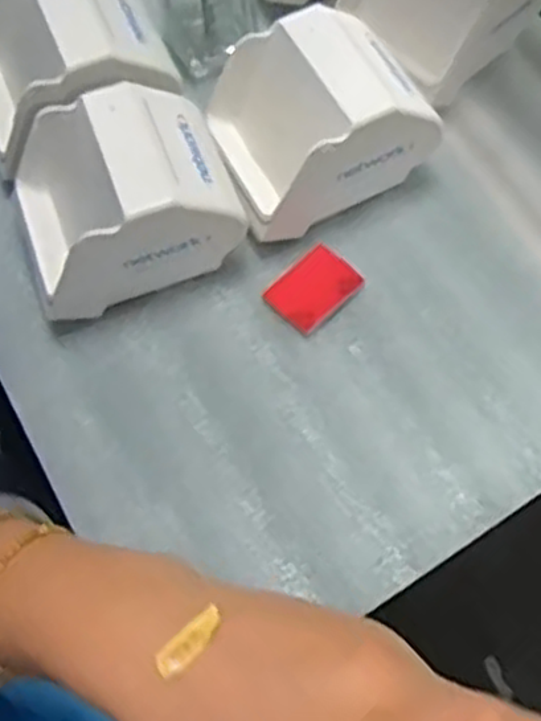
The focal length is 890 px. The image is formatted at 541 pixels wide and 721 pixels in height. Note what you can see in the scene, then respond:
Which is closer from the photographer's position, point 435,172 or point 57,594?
point 57,594

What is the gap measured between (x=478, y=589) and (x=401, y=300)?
0.564ft

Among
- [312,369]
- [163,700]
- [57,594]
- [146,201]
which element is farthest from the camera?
[312,369]

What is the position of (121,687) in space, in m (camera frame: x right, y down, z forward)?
(-0.042, 0.091, 0.252)

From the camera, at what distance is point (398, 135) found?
490mm

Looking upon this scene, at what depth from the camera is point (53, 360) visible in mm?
512

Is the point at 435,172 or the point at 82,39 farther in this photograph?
the point at 435,172

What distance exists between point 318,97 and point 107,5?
0.134 meters

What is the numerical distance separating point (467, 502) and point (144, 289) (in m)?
0.215

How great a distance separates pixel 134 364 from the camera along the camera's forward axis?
0.513m

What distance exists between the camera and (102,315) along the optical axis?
0.521 metres

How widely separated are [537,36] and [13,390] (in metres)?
0.406

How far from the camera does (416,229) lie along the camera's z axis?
0.541 meters

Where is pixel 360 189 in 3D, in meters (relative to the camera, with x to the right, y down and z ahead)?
(0.053, -0.101, 0.525)

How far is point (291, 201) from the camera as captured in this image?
498 mm

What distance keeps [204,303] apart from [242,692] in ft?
1.024

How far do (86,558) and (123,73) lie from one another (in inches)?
12.43

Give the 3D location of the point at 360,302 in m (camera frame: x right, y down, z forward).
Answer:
(0.052, -0.034, 0.517)

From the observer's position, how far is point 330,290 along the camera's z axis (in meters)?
0.515

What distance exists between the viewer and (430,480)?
473 mm

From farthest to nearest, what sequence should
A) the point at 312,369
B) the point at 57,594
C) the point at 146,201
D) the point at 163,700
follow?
the point at 312,369
the point at 146,201
the point at 57,594
the point at 163,700

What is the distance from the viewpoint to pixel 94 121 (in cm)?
47.5
